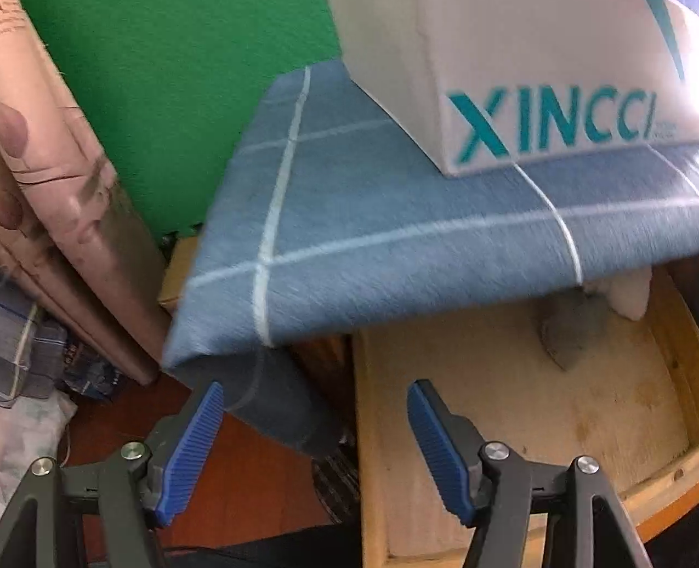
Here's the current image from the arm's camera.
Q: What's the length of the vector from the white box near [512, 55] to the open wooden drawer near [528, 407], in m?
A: 0.295 meters
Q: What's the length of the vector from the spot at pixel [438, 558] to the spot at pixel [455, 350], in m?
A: 0.207 meters
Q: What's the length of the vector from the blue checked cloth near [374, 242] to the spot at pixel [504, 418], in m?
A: 0.250 meters
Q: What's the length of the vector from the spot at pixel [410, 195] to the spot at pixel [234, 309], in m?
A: 0.093 meters
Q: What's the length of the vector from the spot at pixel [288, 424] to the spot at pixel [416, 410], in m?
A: 0.185 meters
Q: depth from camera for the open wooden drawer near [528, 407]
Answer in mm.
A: 280 millimeters
